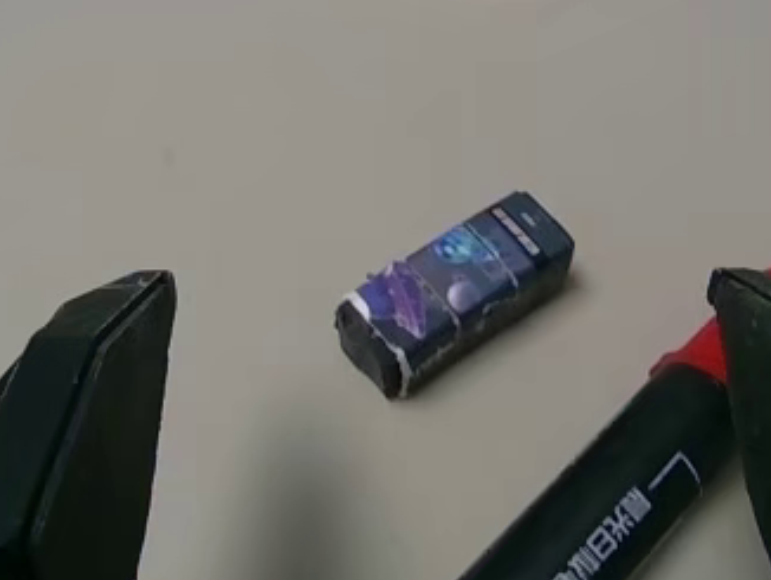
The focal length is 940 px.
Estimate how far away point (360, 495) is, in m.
0.158
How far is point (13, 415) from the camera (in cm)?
8.7
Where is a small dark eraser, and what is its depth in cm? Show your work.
Position in the image: (462, 287)
Edges: (353, 360), (555, 220)
Span in the image = √((555 − 353)² + (360 − 220)²) = 246 px
Real span ≈ 4.5 cm
Distance = focal length × real span / span in the image = 940 × 4.5 / 246 = 17.2 cm
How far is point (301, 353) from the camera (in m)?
0.173
